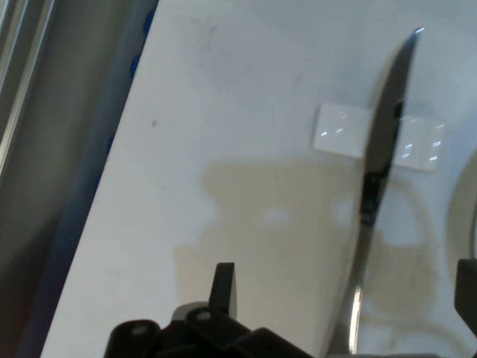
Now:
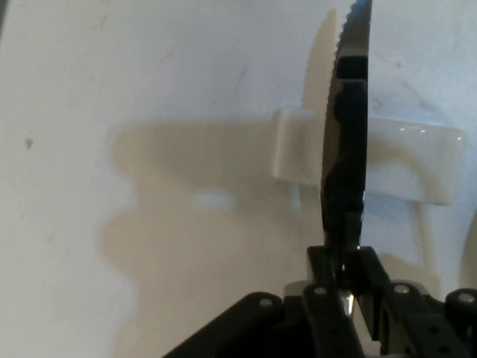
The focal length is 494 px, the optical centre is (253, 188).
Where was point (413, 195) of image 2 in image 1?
[407, 164]
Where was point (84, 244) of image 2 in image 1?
[185, 193]
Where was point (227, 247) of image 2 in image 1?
[280, 200]
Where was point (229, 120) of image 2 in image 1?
[286, 112]
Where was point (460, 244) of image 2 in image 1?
[444, 204]
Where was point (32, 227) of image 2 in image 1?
[152, 180]
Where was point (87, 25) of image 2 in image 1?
[198, 48]
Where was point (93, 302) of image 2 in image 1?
[188, 234]
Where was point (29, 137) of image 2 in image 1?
[155, 120]
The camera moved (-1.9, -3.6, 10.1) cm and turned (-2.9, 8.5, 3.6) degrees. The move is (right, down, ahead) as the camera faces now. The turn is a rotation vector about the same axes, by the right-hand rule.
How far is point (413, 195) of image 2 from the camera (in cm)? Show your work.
In image 1: (407, 164)
Lens distortion: small
Without the rotation = (407, 164) rotated by (2.9, -8.5, -3.6) degrees = (328, 133)
Shift in x = 328 - 413 = -85 px
Pixels from centre = 328 - 253 = 75 px
Depth = (focal length · move right - pixels from centre · move ahead) / shift = (494 · (-1.9) - 75 · 10.1) / (-85) = (-938.6 - 757.5) / (-85) = -1696.1 / (-85) = 20.0 cm
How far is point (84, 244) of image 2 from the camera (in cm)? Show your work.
In image 1: (185, 193)
Lens distortion: small
Without the rotation = (185, 193) rotated by (2.9, -8.5, -3.6) degrees = (108, 174)
Shift in y = 174 - 244 = -70 px
Pixels from centre = 174 - 188 = -14 px
Depth = (focal length · move down - pixels from centre · move ahead) / shift = (494 · (-3.6) - (-14) · 10.1) / (-70) = (-1778.4 - (-141.4)) / (-70) = -1637 / (-70) = 23.4 cm
